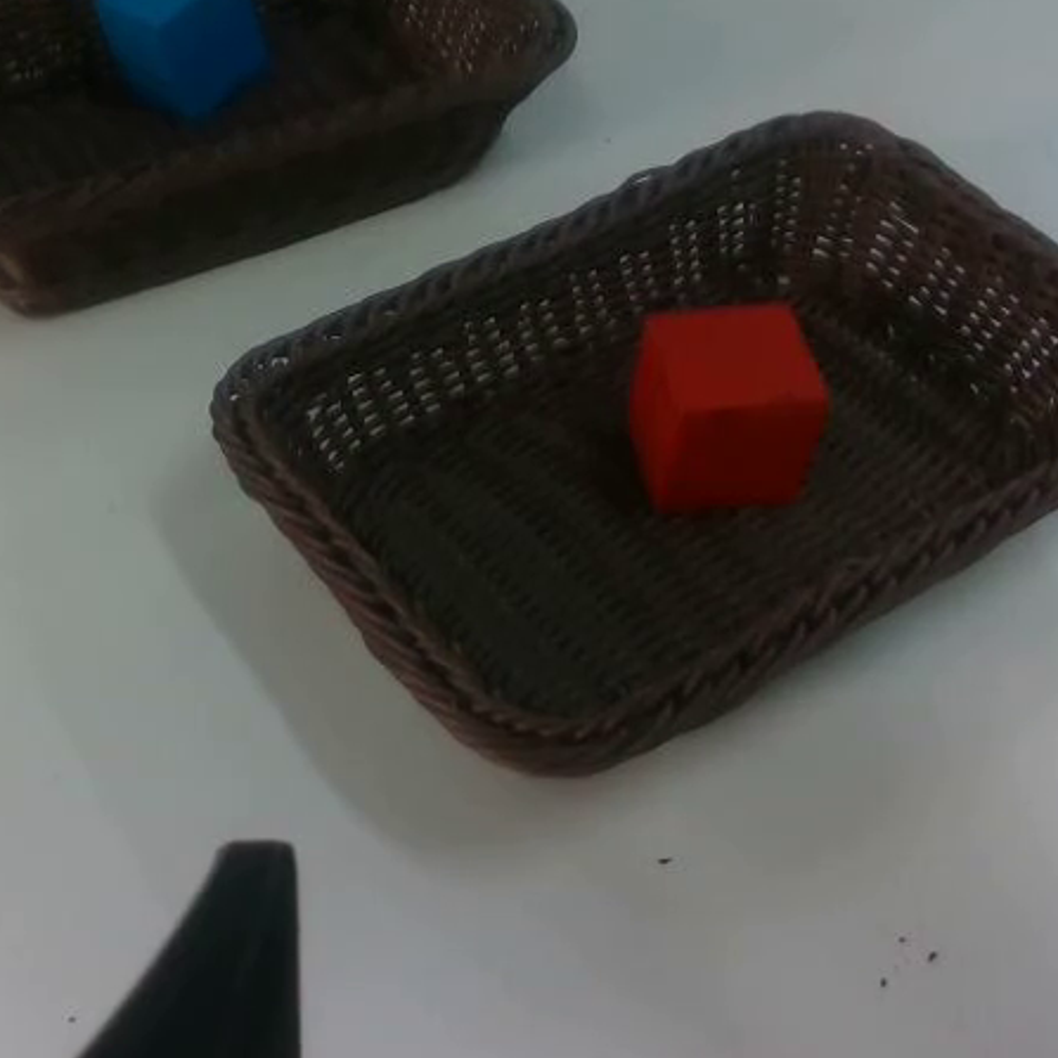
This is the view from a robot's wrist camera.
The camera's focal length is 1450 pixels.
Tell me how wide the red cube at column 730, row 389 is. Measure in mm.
65mm
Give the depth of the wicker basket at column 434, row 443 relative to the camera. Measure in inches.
20.9in
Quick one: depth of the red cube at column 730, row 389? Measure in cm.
47.3cm
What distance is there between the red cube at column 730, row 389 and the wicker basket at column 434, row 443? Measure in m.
0.109m
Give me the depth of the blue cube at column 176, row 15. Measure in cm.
62.2cm
